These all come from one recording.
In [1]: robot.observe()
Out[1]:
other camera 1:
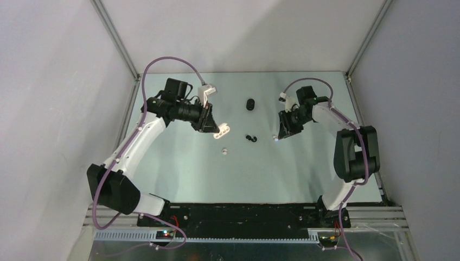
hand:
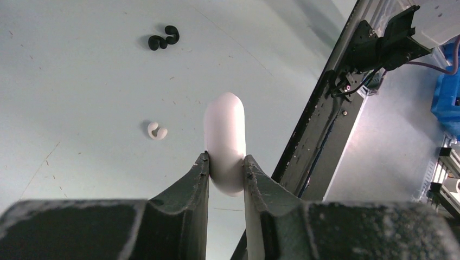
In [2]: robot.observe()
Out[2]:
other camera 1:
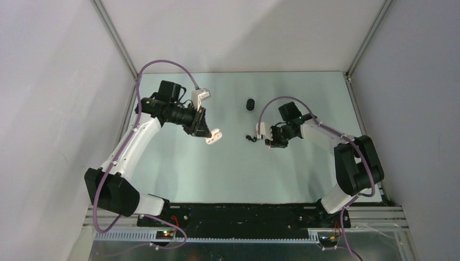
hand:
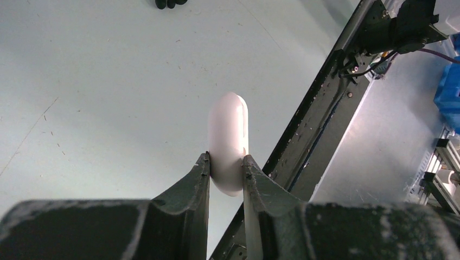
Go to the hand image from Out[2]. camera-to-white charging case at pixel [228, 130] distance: 13.7 cm
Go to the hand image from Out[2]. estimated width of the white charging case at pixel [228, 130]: 2.4 cm
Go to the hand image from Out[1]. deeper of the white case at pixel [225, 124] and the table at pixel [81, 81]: the table
